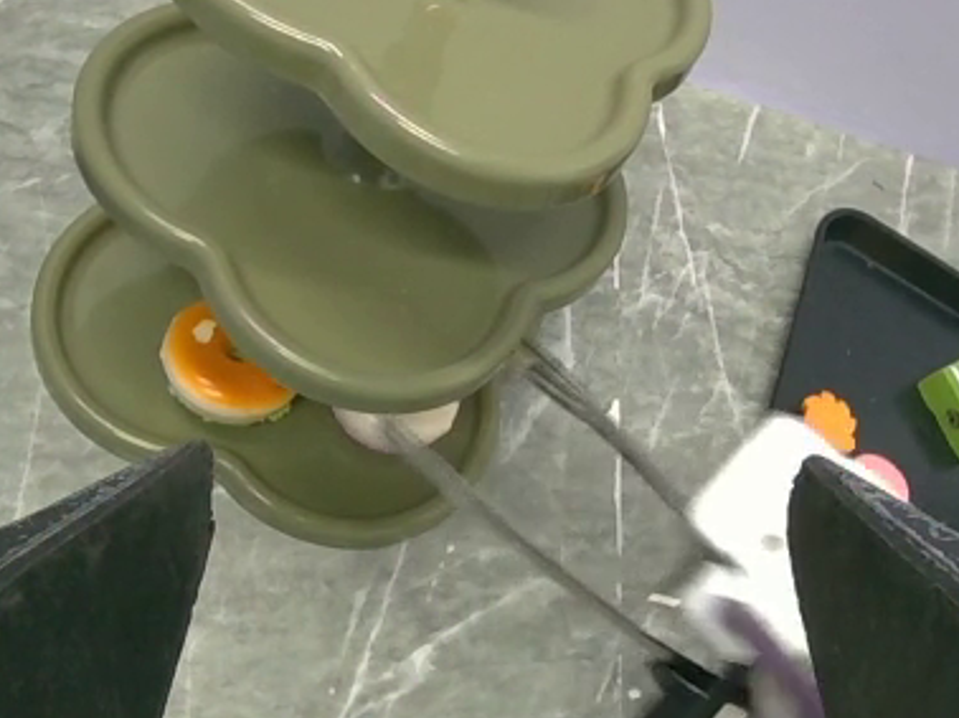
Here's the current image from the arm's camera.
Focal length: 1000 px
Someone sharing the camera's viewpoint is told to glance toward the orange pastry located at (x=216, y=384). With 12 o'clock straight ahead, should they glance nearer 3 o'clock or 9 o'clock?
9 o'clock.
Which vertical line of a 3x3 composition grid lies farther from the orange pastry located at (x=216, y=384): right or left?
Right.
